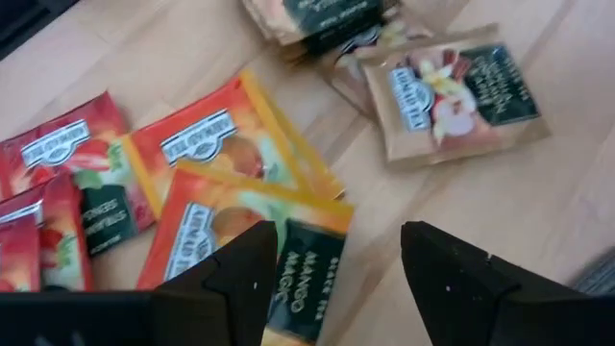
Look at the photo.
the red tea bag near (20,267) left/right of gripper: Left
the red tea sachet near (71,145) L/R: Left
gripper line to the red tea bag near (20,267), vertical (wrist cam): Down: 2.2 cm
